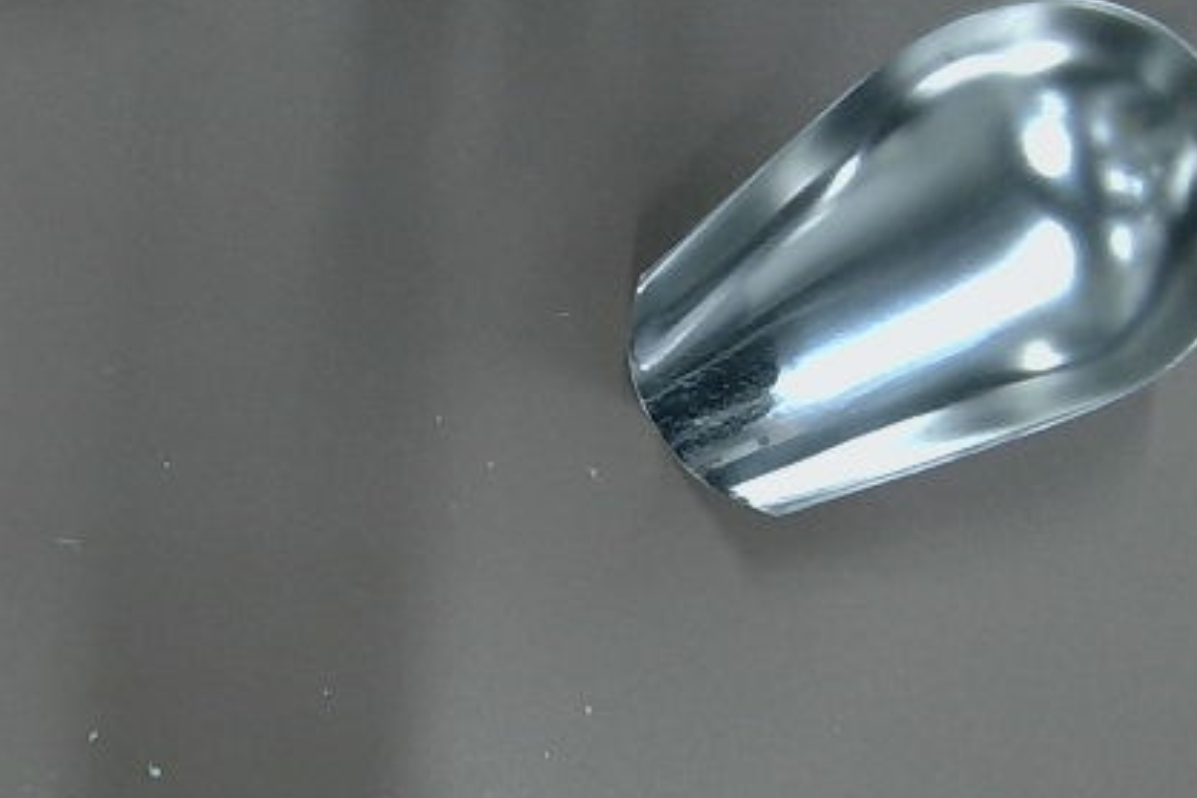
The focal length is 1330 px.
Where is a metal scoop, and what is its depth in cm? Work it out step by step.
Location: (1011, 225)
Edges: (951, 24), (1084, 413)
Apparent size = sqrt((1084 - 951)^2 + (413 - 24)^2) = 411 px
True size: about 9.7 cm
Distance from the camera = focal length * true size / apparent size = 1330 * 9.7 / 411 = 31.4 cm
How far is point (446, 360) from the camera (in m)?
0.35
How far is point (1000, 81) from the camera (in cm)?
31.6
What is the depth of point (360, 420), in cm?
35.6
